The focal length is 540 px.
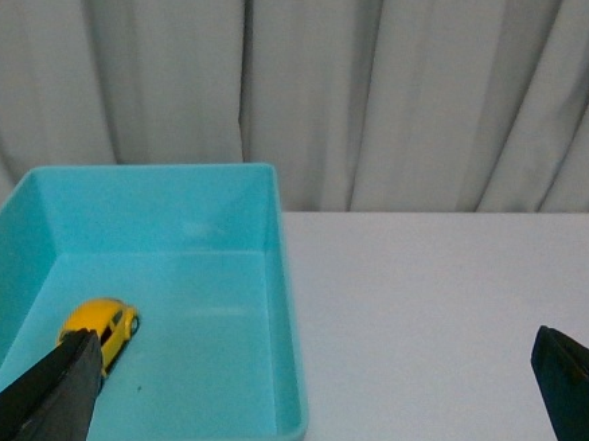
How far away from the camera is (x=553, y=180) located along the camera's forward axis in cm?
61.7

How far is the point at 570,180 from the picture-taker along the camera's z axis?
60.4 cm

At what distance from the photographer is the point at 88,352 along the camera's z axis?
0.304 ft

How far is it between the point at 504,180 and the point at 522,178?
1.9 centimetres

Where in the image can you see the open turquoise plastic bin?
(287, 335)

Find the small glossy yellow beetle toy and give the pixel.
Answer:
(101, 331)

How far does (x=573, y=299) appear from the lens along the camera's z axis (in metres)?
0.564

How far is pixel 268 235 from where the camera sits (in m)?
0.533

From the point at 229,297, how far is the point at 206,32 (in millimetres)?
249

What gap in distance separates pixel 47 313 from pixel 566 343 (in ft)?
1.532

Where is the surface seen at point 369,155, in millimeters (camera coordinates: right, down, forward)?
(79, -70, 582)

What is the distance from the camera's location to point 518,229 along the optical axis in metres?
0.678

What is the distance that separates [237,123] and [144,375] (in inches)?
10.21

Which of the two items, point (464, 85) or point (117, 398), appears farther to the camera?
point (464, 85)

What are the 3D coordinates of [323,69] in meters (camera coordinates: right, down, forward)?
(0.027, -0.146, 0.522)

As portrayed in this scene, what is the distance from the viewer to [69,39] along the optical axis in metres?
0.494

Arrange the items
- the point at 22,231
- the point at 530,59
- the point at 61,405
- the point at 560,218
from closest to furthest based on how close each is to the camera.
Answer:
the point at 61,405
the point at 22,231
the point at 530,59
the point at 560,218

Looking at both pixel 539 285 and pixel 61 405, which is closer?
pixel 61 405

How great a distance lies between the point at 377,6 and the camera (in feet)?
1.660
